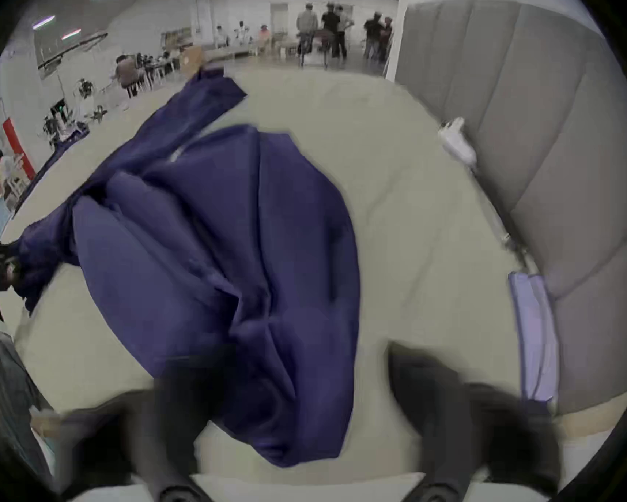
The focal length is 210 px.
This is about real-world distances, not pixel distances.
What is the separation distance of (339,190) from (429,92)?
1.725 feet

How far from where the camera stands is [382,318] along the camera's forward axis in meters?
0.153

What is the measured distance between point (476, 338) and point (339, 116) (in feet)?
1.329

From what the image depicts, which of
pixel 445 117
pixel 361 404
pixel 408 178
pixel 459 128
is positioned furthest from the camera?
pixel 445 117

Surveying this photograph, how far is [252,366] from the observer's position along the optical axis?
0.342 feet

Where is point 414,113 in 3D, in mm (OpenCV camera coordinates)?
(262, -349, 416)

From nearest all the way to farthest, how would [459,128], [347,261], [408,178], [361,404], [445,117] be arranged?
[361,404], [347,261], [408,178], [459,128], [445,117]

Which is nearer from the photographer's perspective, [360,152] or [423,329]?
[423,329]

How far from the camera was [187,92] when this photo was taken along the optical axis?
307 mm

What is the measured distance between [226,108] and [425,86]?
1.815ft

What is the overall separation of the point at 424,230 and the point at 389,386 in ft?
0.514

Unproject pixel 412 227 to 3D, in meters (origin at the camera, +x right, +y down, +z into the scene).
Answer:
(0.104, -0.024, 0.203)

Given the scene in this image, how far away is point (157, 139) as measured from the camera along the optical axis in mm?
269

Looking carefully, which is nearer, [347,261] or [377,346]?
[377,346]

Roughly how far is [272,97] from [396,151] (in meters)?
0.329

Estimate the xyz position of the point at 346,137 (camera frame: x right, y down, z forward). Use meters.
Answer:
(0.054, -0.178, 0.295)

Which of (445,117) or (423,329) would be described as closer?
(423,329)

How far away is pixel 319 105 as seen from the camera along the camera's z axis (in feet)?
1.218

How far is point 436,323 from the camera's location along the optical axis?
15.1cm

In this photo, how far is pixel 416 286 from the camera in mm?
168

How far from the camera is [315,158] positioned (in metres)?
0.257

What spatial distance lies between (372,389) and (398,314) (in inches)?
2.47

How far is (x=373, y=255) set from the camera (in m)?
0.183
